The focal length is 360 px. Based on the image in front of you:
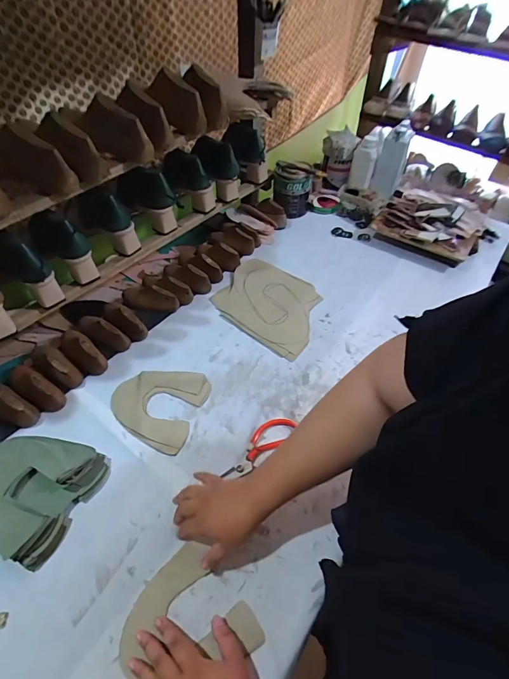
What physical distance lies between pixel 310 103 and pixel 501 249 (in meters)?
1.043

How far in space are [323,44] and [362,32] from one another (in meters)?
0.170

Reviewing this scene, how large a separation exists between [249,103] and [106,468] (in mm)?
798

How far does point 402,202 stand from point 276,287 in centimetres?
47.5

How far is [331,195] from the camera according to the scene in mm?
1150

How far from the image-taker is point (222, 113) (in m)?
0.779

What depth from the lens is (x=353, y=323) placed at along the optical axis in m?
0.833

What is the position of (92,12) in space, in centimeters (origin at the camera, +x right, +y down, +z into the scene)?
(-36.7, -74.1, 80.9)

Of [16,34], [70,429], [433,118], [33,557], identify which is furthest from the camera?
[433,118]

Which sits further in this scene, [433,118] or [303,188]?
[433,118]

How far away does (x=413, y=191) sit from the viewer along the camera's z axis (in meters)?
1.059

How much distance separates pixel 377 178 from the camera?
3.853 feet

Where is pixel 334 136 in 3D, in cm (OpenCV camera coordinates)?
(24.7, -62.5, 110.0)

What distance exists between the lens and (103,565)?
1.707ft

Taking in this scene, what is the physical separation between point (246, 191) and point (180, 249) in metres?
0.305

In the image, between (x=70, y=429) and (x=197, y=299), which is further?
(x=197, y=299)

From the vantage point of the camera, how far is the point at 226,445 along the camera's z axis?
636 millimetres

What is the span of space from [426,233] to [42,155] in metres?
0.880

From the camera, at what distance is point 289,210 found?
1.081 m

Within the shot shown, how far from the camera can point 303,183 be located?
0.997 meters

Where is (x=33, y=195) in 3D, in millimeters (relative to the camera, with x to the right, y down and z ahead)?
(-360, -234, 582)

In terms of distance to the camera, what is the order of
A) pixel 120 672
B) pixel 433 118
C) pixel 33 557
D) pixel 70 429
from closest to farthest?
pixel 120 672 < pixel 33 557 < pixel 70 429 < pixel 433 118

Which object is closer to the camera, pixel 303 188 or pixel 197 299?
pixel 197 299
